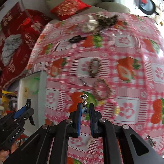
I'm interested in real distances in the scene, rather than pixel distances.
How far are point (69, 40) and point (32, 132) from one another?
0.46 metres

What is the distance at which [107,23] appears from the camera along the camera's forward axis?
0.25 m

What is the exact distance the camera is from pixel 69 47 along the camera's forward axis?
1.021 ft

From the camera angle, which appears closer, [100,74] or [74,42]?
[100,74]

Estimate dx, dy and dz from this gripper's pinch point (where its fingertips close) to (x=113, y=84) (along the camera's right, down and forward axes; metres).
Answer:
(0.083, -0.038, 0.081)

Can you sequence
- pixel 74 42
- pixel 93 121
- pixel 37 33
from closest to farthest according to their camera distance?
pixel 93 121 → pixel 74 42 → pixel 37 33

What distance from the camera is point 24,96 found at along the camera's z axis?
33.3 cm

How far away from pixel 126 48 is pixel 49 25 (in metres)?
0.60

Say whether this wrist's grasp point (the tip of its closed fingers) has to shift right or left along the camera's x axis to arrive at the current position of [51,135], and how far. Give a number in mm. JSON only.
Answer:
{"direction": "left", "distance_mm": 36}

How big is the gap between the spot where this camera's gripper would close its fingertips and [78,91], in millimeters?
112

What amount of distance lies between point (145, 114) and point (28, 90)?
0.49m

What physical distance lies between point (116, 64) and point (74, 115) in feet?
0.66

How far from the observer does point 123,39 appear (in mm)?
237

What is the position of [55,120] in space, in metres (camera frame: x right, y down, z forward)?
(-0.093, 0.131, 0.236)

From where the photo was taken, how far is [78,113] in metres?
0.09

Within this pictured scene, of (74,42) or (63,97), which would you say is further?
(74,42)

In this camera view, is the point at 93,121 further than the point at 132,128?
No

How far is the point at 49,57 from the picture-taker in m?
0.34

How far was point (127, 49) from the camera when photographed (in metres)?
0.22

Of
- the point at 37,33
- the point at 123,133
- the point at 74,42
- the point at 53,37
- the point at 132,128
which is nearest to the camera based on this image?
the point at 123,133

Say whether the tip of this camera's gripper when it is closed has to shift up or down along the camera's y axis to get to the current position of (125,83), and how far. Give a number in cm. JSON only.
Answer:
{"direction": "up", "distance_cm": 4.0}

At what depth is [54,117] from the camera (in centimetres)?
24.0

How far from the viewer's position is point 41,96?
25.8 cm

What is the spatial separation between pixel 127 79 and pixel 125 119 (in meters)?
0.11

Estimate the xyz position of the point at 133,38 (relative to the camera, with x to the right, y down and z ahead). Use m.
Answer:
(0.205, -0.181, 0.222)

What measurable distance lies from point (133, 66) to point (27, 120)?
0.50 metres

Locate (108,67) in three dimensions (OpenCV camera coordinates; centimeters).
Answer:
(8.1, -4.7, 22.8)
